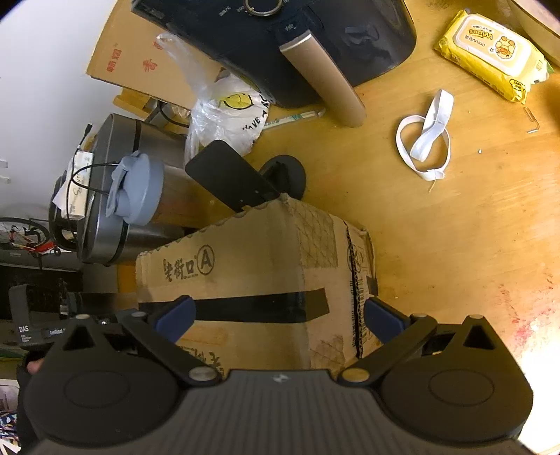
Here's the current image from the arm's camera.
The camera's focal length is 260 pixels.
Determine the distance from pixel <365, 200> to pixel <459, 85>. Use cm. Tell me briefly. It's about 19.6 cm.
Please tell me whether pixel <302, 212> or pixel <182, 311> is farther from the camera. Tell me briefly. That's pixel <302, 212>.
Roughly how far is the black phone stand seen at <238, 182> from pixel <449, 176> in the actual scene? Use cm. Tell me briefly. Around 23.4 cm.
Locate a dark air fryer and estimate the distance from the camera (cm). <280, 42>, 18.2 cm
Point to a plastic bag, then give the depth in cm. <228, 112>, 33.8 cm
